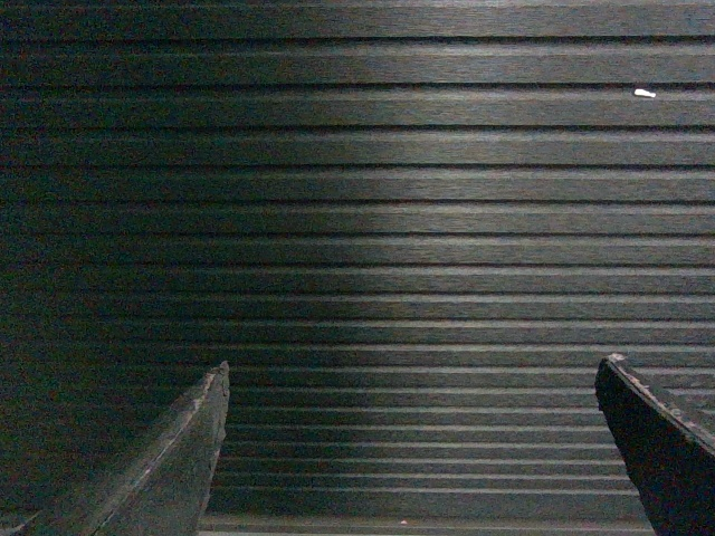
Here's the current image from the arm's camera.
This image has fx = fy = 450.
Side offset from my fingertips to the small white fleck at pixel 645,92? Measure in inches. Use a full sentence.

To line the gripper up with the small white fleck at pixel 645,92, it needs to move 5.6 inches to the right.

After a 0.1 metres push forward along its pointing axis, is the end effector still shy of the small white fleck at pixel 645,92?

yes

